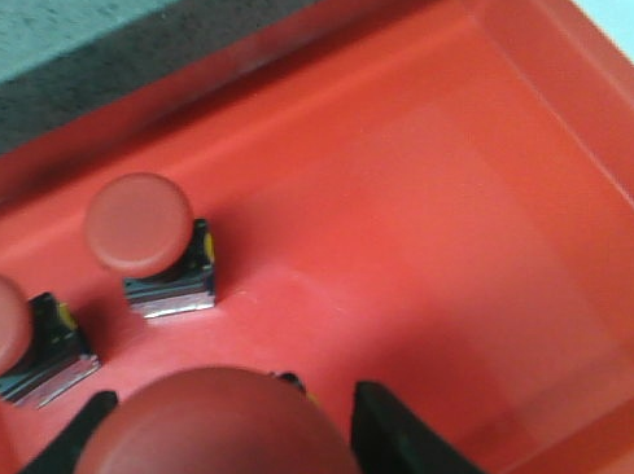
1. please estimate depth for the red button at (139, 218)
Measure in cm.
22.0 cm from the camera.
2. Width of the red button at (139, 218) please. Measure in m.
0.037 m wide.
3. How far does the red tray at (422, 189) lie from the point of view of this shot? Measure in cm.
Its depth is about 29.3 cm.
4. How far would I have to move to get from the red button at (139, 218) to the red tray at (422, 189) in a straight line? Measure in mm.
approx 141 mm
